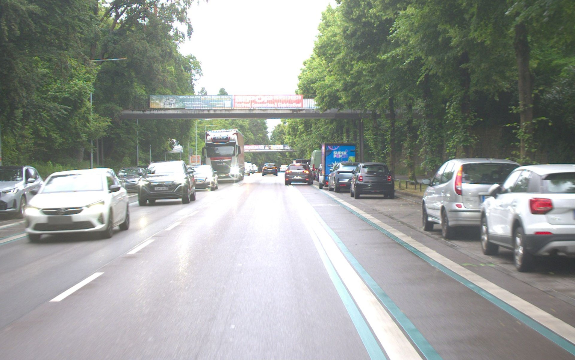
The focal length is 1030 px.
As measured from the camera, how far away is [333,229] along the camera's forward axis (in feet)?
76.3

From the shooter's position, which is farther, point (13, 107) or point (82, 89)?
point (82, 89)

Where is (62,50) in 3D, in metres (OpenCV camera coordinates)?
(-8.63, -4.81, 39.66)

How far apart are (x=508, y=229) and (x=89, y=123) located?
4236cm

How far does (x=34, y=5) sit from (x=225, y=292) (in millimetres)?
27523

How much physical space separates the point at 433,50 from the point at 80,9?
58.2ft

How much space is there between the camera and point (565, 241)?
13.7 metres

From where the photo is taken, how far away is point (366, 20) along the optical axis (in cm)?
4286

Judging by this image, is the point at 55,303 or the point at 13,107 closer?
the point at 55,303

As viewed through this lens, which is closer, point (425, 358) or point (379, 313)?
point (425, 358)

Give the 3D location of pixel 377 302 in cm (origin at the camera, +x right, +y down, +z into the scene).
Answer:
(101, 137, 1130)

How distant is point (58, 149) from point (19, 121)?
2249 cm

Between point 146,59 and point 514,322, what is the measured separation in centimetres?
6133

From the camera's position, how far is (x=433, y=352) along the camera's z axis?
8.29 meters

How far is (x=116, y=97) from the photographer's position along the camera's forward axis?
70.8m

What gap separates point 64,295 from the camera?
39.1 ft

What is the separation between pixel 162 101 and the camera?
7415 centimetres

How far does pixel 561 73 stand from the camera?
1707 inches

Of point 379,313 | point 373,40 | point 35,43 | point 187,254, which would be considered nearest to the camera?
point 379,313

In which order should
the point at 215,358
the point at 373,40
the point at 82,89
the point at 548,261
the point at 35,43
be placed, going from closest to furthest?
the point at 215,358
the point at 548,261
the point at 35,43
the point at 373,40
the point at 82,89

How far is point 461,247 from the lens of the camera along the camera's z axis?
19.0 metres

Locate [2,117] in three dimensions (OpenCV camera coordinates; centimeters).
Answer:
(-1140, -236, 4130)

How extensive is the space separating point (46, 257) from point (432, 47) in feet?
72.8
